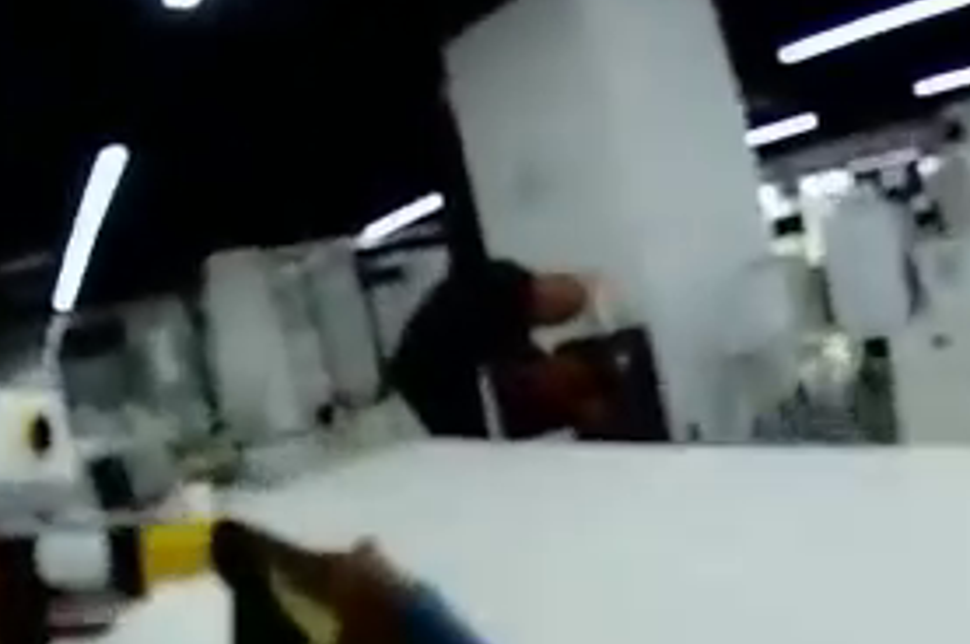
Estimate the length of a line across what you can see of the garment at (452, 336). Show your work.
Actual span ≈ 39.6 cm
Endpoints: (415, 314), (503, 366)
Span in the image = √((503 − 415)² + (366 − 314)²) = 102 px
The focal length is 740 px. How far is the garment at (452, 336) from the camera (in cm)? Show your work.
Depth = focal length × actual span / span in the image = 740 × 39.6 / 102 = 287.3 cm
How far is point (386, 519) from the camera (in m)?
1.354
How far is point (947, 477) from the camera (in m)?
0.848
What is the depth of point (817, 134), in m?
5.726
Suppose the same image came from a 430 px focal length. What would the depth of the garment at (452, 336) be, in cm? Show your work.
Depth = focal length × actual span / span in the image = 430 × 39.6 / 102 = 166.9 cm
